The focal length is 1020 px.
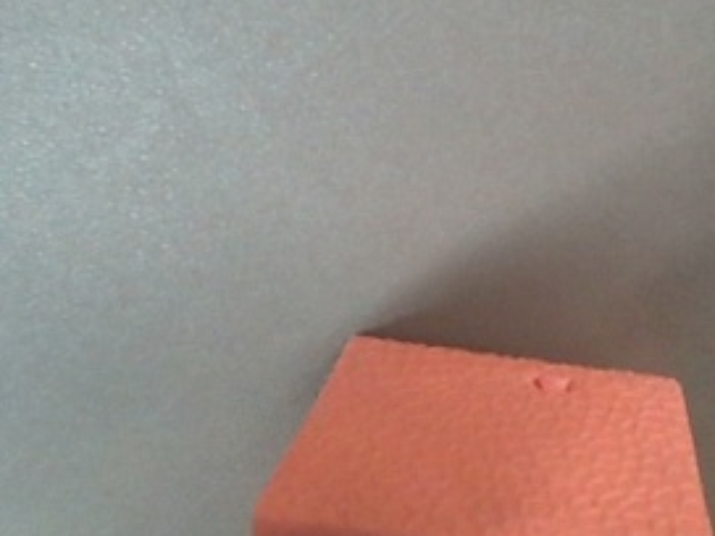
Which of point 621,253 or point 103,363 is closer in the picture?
point 621,253

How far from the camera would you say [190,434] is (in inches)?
7.84

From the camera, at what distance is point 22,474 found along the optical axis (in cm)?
21.0

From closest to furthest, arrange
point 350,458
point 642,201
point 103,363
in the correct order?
point 350,458
point 642,201
point 103,363

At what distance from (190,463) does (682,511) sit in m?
0.101

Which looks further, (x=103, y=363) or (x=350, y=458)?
(x=103, y=363)

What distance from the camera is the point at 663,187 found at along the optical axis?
0.165 metres

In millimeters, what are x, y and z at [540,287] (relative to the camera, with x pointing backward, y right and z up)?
(-175, 32, -3)

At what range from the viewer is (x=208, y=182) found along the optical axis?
182 mm

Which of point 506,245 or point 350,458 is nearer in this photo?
point 350,458

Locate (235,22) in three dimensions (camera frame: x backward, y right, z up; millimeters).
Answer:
(-172, -19, 40)

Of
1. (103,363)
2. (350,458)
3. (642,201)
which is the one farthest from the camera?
(103,363)

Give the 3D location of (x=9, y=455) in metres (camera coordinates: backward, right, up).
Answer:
(-0.209, -0.064, -0.036)

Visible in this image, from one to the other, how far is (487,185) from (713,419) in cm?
5.9

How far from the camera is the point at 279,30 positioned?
17.1 centimetres

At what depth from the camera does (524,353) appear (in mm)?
180

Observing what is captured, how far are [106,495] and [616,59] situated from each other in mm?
127

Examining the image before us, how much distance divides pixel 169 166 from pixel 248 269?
0.86 inches

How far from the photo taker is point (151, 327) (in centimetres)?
19.3

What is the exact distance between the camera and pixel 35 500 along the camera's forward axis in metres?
0.211

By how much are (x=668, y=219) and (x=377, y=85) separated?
0.176 ft

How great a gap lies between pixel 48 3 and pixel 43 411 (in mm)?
75

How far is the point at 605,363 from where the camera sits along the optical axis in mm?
177
